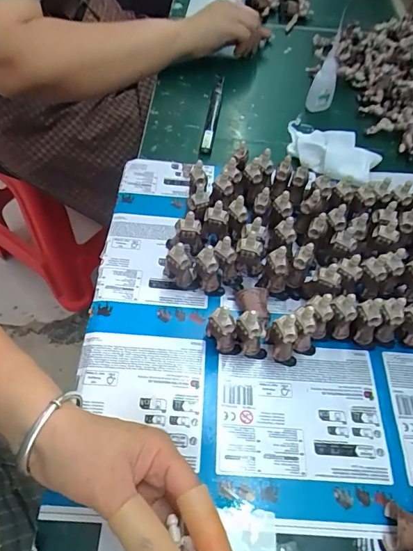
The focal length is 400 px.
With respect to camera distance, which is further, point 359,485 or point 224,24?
point 224,24

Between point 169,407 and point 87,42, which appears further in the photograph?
point 87,42

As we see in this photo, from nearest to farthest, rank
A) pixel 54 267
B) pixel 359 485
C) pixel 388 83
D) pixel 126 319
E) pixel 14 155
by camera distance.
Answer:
pixel 359 485 < pixel 126 319 < pixel 388 83 < pixel 14 155 < pixel 54 267

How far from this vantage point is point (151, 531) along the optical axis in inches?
8.77

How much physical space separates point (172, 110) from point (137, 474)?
0.460m

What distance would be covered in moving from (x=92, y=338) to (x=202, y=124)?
1.067 ft

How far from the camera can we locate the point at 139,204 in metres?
0.450

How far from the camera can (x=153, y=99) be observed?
56.0 centimetres

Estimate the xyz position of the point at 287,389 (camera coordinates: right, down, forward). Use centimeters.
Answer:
(6.9, 9.7, 34.4)

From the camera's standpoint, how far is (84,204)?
32.72 inches

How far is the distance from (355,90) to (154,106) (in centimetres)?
28.5

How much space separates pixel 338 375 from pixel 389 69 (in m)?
0.432

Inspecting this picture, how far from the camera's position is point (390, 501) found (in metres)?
0.299

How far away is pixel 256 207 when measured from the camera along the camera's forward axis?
399 millimetres

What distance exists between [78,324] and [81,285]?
12.0 cm

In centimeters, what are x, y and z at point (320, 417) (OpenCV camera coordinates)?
(9.4, 11.7, 33.2)

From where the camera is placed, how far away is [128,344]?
357 millimetres

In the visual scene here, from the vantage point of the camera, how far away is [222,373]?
35.0 cm

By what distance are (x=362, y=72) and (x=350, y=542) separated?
0.564 m

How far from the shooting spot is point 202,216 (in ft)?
1.320

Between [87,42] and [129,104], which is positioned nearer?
[87,42]

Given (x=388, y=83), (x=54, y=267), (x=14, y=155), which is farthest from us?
(x=54, y=267)

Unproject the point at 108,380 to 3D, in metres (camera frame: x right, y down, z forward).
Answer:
(-0.083, 0.089, 0.338)
